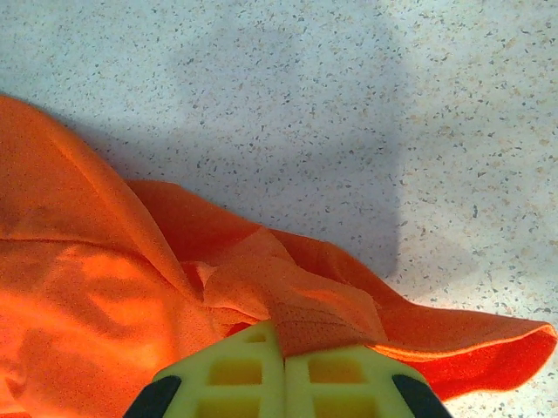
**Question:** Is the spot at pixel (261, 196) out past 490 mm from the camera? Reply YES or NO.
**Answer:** NO.

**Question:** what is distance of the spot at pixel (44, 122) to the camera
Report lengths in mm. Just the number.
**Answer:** 331

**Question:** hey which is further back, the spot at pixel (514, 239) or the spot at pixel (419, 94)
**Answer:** spot at pixel (419, 94)

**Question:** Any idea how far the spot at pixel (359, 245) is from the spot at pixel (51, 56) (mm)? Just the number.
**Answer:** 371

